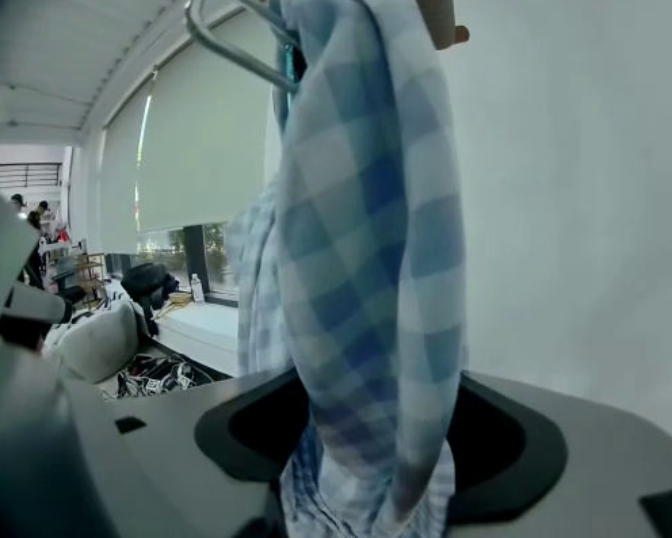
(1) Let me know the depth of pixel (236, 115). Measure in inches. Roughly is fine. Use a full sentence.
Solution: From the lens, pixel (236, 115) is about 37 inches away.
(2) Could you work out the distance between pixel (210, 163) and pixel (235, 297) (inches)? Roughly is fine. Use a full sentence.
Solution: The segment joining pixel (210, 163) and pixel (235, 297) has a length of 33 inches.
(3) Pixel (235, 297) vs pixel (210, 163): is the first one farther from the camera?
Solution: Yes.
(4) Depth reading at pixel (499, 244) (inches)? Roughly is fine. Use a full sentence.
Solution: The z-distance from the camera to pixel (499, 244) is 18 inches.
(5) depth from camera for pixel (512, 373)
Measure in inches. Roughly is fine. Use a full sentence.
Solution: Looking through the camera, pixel (512, 373) is about 19 inches away.
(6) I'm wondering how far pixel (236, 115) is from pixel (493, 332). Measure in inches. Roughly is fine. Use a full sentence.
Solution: The direct distance between pixel (493, 332) and pixel (236, 115) works out to 59 inches.
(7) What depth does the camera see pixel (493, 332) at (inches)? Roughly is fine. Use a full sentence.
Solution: The distance between the lens and pixel (493, 332) is 19 inches.
